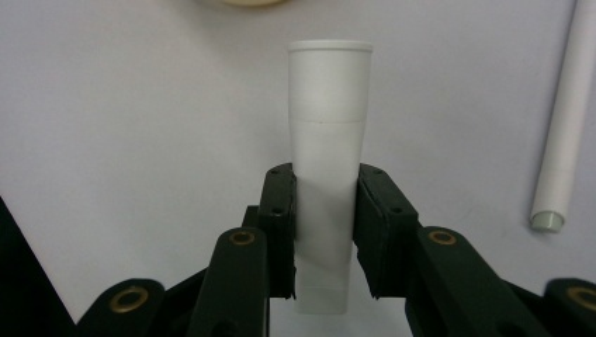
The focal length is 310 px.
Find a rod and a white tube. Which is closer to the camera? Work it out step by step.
Rod: pixel (567, 118), depth: about 15.2 cm
White tube: pixel (324, 160), depth: about 8.6 cm
Depths: 8.6 < 15.2
Answer: white tube
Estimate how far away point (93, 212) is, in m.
0.16
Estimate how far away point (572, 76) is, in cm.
15.6
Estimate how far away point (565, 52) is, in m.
0.16
